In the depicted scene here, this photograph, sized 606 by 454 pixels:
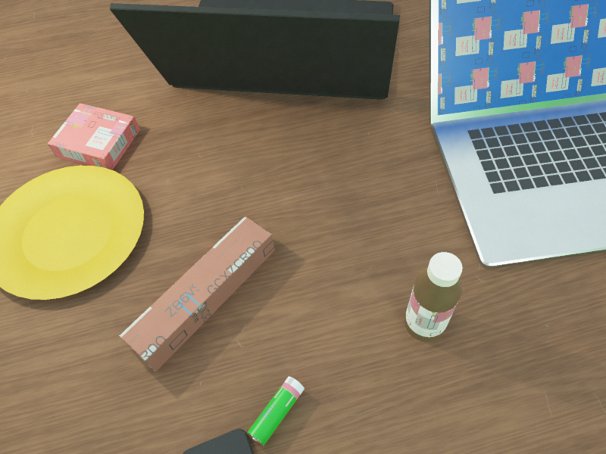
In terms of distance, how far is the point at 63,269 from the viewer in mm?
663

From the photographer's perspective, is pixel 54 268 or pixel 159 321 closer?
pixel 159 321

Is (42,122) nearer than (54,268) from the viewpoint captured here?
No

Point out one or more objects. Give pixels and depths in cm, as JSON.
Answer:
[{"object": "battery", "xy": [276, 411], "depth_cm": 54.2}, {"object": "plate", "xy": [67, 231], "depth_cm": 69.5}, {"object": "box", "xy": [198, 293], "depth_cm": 59.7}, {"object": "laptop", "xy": [270, 45], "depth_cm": 67.5}]

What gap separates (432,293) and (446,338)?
111mm

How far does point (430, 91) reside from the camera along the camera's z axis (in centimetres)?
74.1

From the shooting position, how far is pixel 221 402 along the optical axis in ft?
1.87

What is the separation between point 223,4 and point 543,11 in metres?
0.52

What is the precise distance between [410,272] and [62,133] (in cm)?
51.9

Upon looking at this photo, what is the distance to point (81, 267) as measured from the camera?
66.1 centimetres

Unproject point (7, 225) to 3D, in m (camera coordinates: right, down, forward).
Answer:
(-0.385, -0.001, 0.695)

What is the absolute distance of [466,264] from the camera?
25.45 inches

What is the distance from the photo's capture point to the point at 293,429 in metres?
0.55

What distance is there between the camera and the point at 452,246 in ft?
2.17

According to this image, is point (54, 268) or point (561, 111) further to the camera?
point (561, 111)

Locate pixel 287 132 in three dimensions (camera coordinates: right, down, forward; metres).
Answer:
(-0.023, -0.137, 0.777)

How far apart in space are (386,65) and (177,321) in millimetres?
416

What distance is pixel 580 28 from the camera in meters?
0.72
